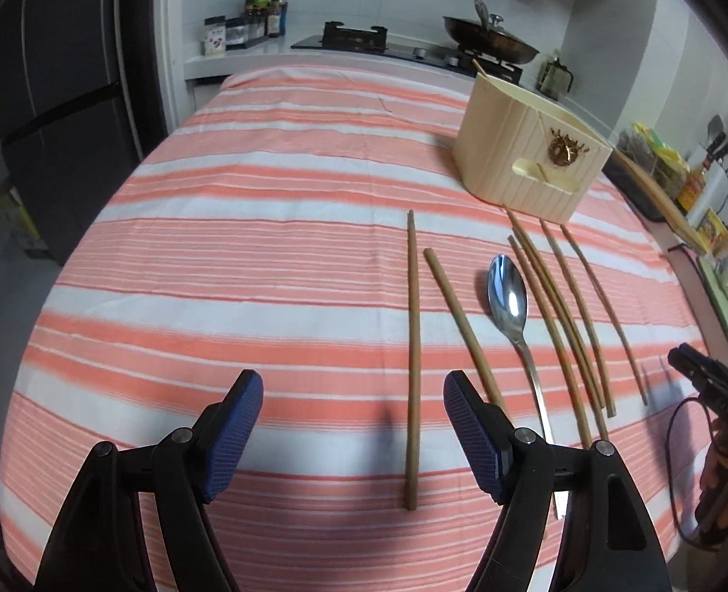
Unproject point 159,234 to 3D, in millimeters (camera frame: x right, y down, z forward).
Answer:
(-174, -53, 210)

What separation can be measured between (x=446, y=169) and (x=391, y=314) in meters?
0.227

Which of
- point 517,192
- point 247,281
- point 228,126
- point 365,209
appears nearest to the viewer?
point 247,281

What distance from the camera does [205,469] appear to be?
60 mm

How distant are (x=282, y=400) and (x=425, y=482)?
91mm

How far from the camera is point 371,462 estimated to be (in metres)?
0.141

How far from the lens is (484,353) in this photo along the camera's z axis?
19.2 centimetres

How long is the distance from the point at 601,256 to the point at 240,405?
1.359ft

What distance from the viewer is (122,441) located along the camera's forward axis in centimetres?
11.6

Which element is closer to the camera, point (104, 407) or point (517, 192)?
point (104, 407)

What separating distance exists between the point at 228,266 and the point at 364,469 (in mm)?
162

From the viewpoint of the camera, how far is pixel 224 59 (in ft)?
1.529

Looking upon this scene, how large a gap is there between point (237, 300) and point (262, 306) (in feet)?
0.058

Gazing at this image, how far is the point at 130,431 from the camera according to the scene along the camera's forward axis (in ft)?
0.396

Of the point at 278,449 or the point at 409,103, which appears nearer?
the point at 278,449

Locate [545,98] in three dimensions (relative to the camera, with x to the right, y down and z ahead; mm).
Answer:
(700, -749, 804)

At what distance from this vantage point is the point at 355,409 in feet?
0.519

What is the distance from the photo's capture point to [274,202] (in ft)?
0.813

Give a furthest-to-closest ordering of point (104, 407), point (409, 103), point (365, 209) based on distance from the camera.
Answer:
1. point (409, 103)
2. point (365, 209)
3. point (104, 407)

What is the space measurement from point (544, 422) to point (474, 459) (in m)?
0.124

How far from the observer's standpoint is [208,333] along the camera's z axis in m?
0.169

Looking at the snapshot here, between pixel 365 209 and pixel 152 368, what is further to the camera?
pixel 365 209

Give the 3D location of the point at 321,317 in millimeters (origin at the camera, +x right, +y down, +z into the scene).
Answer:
(-27, 14, 189)
